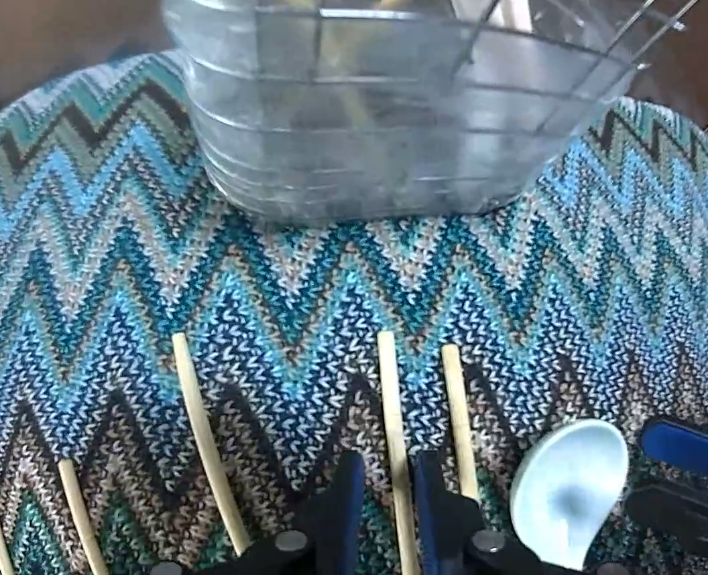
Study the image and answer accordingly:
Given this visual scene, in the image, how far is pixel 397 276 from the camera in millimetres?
151

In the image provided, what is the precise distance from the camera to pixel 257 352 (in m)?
0.134

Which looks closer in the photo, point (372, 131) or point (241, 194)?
point (372, 131)

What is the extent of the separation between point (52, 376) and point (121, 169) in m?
0.090

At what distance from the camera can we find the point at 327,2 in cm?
7.2

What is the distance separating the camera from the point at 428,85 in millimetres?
97

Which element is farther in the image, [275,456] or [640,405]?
[640,405]

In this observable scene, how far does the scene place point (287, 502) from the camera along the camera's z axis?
11.7 centimetres

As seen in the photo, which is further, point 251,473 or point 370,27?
point 251,473

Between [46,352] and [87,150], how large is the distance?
9.5 centimetres

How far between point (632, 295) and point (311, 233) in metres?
0.151

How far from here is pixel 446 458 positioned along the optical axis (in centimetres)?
12.8

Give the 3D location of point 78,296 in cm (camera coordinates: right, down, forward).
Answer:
(-10.5, -0.1, 13.2)

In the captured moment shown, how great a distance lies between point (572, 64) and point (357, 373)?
0.118 metres

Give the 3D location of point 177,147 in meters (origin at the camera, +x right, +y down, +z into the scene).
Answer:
(-0.078, -0.064, 0.163)

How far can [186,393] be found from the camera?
0.406 feet

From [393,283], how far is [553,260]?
0.075m

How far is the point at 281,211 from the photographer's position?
0.476 ft

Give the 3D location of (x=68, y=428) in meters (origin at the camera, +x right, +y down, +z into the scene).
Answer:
(-0.103, 0.044, 0.114)

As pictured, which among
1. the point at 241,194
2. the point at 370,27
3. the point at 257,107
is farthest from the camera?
the point at 241,194

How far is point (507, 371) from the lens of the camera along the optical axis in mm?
143

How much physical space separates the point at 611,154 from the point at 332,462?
22.3 centimetres

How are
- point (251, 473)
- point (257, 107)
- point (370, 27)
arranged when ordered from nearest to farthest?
1. point (370, 27)
2. point (257, 107)
3. point (251, 473)
